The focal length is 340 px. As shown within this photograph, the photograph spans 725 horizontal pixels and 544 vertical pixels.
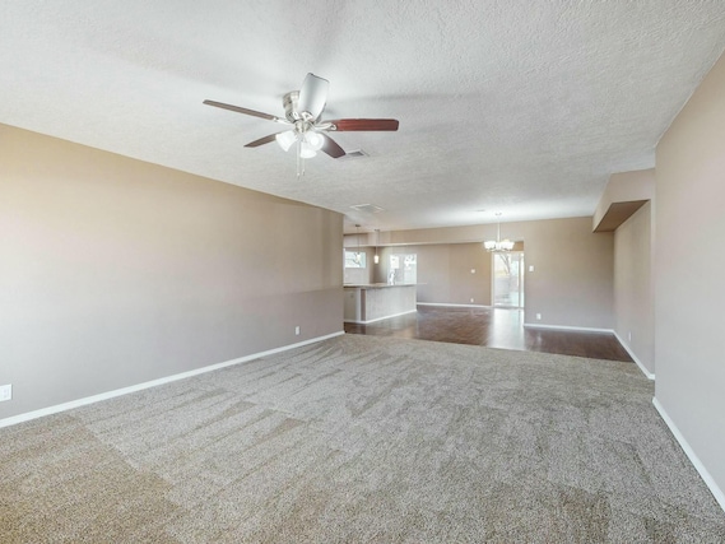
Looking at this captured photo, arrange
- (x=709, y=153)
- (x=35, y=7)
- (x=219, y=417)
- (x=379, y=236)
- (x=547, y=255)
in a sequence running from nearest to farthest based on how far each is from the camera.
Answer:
(x=35, y=7) → (x=709, y=153) → (x=219, y=417) → (x=547, y=255) → (x=379, y=236)

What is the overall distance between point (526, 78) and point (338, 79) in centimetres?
120

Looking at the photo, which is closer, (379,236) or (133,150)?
(133,150)

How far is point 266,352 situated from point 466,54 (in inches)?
177

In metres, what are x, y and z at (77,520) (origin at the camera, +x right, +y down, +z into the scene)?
(-1.48, 1.28, 1.67)

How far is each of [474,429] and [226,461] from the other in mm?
1889

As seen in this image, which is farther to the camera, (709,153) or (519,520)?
(709,153)

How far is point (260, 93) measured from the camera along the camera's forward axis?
7.69ft

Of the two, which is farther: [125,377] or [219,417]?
[125,377]

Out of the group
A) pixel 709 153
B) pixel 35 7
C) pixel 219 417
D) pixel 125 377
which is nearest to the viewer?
pixel 35 7

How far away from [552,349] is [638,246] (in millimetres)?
1923

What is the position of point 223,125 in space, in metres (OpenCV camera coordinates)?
(-1.19, -1.24, 2.82)

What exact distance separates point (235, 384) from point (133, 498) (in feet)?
6.31

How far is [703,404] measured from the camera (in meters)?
2.24

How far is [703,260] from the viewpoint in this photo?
2243 mm

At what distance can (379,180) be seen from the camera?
455 centimetres

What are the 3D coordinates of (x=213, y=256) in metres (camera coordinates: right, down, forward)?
(-1.97, -0.20, 4.34)

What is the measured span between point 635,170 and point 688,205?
2.07 m

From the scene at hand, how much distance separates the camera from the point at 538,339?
6443 millimetres

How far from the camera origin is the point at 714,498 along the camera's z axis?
2.00m

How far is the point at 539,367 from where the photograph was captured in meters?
4.58

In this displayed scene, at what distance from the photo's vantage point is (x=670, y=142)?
2929mm

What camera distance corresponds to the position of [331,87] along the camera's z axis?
2271 mm
